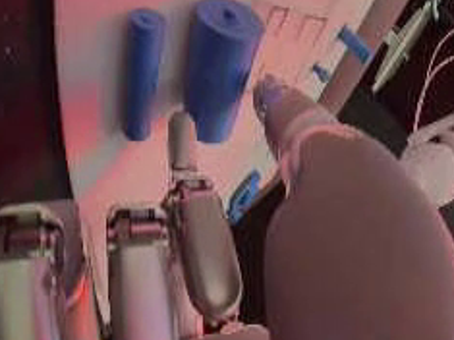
What distance is there between the thin blue bar seen at (x=143, y=68) and the thick blue cylinder seen at (x=221, y=64)?
=> 33 mm.
Along its longest axis, how long is the thin blue bar seen at (x=143, y=68)?
=> 47 mm.
